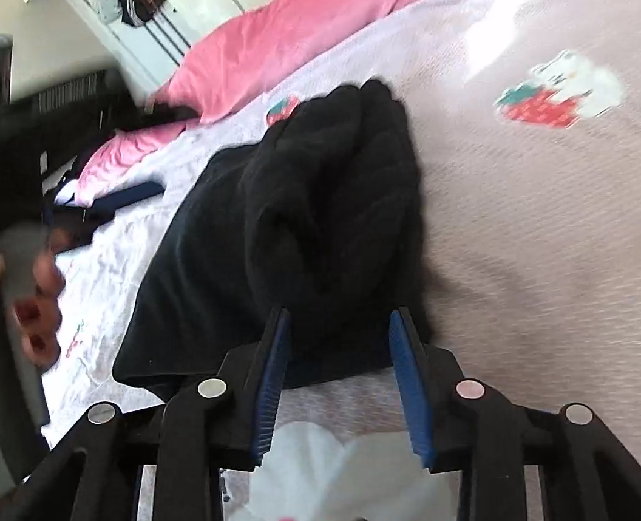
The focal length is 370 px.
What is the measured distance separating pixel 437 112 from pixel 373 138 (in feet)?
0.27

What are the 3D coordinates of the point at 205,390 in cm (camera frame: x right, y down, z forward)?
(-2.7, 3.0, 8.0)

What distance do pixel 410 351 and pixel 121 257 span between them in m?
0.53

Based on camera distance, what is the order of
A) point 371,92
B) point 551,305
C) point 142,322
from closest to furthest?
point 551,305, point 142,322, point 371,92

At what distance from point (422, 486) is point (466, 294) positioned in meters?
0.08

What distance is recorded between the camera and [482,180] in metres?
0.20

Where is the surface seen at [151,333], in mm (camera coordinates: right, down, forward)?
(-104, 46, 210)

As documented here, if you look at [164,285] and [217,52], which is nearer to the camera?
[164,285]

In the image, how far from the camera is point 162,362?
196 mm

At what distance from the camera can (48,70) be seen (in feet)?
6.89

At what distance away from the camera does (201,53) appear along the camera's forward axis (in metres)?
0.62

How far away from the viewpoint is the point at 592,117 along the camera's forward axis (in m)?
0.17

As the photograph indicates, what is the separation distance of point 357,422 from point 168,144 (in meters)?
0.71

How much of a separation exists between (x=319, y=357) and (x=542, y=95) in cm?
22.3

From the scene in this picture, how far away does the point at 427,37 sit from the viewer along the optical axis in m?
0.35

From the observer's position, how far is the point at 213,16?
7.356 feet

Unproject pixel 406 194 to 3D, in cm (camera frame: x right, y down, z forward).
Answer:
(4.5, -3.5, 19.0)

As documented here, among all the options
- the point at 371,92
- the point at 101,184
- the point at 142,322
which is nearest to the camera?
the point at 142,322

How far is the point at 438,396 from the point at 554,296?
0.258ft

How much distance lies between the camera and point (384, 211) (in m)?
0.18

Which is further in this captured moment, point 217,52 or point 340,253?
point 217,52

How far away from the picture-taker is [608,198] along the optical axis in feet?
0.44

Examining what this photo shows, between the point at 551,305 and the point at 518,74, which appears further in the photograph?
the point at 518,74
